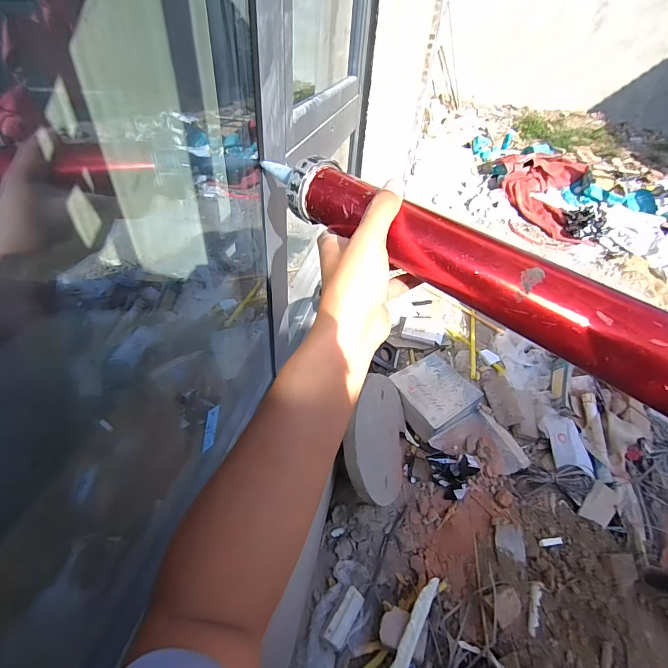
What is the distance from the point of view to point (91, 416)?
1696 millimetres

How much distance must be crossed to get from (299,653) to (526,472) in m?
1.084

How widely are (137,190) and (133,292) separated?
0.589 meters

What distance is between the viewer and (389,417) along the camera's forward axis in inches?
59.40

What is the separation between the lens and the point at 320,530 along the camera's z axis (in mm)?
1438

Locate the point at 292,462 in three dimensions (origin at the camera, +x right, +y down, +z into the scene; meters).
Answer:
(-0.031, 0.095, 0.273)

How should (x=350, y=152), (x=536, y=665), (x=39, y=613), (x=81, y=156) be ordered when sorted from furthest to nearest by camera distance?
(x=81, y=156), (x=536, y=665), (x=350, y=152), (x=39, y=613)

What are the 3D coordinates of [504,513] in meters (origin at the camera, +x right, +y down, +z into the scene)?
(0.682, 0.718, 1.475)

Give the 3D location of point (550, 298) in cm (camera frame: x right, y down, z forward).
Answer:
(13.7, -2.3, 23.2)

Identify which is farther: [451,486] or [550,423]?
[550,423]

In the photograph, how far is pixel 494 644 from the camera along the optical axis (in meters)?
1.231

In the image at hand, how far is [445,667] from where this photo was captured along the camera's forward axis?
115.7 cm

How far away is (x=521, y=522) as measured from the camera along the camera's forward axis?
4.881ft

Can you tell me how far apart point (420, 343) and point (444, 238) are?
1838mm

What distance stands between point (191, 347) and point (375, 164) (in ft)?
5.030

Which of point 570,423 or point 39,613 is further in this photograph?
point 570,423

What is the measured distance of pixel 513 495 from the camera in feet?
5.030

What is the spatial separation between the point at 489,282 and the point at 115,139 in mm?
2311

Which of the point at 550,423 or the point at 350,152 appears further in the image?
the point at 550,423

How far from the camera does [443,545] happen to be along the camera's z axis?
1.418 m

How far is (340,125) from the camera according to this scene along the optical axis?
785 millimetres

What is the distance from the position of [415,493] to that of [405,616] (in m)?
0.410

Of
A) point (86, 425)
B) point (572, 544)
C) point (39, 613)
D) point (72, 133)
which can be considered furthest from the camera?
point (72, 133)
